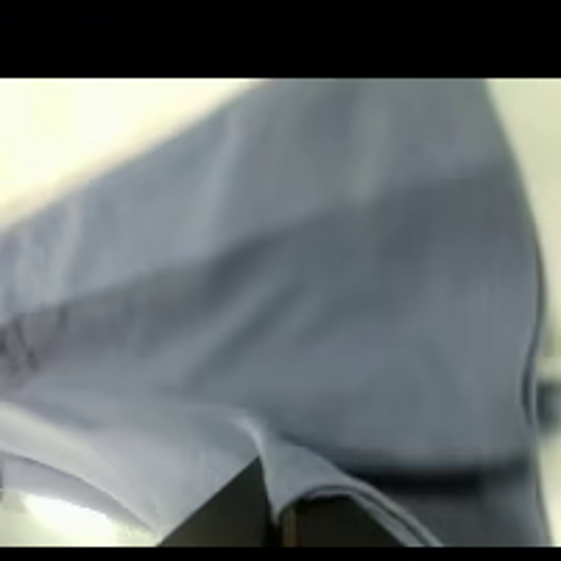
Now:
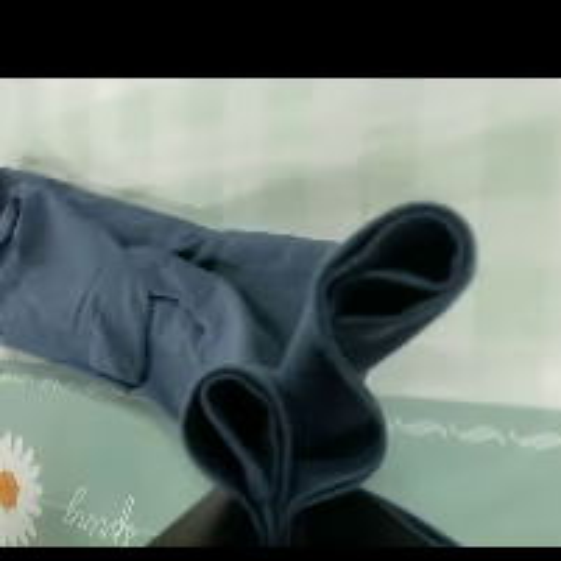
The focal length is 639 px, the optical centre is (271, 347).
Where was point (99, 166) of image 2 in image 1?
out of view
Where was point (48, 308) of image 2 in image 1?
out of view
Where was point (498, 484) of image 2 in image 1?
out of view
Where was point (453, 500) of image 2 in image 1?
out of view
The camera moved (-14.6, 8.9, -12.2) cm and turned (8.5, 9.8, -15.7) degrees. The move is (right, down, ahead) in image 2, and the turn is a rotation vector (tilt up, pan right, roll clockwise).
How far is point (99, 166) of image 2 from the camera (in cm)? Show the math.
Same point in image 1: out of view, so can't triangulate
Estimated depth ≈ 56.2 cm
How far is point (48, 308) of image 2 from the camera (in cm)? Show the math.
Same point in image 1: out of view, so can't triangulate
Estimated depth ≈ 57.4 cm
